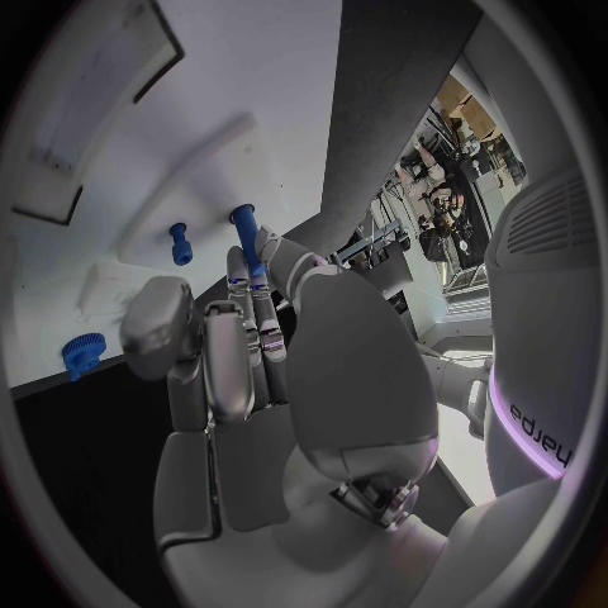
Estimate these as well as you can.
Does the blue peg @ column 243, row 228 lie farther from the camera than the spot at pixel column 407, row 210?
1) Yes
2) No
2)

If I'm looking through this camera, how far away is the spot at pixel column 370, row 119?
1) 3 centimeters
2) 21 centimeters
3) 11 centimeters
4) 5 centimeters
3)

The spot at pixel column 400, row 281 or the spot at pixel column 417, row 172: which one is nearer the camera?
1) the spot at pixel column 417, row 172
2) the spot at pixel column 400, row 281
2)

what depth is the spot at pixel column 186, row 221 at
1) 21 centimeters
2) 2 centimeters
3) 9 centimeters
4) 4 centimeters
3)

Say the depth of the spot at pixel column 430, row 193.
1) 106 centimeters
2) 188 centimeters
2)

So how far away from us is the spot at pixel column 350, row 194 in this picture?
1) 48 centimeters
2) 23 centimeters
2)

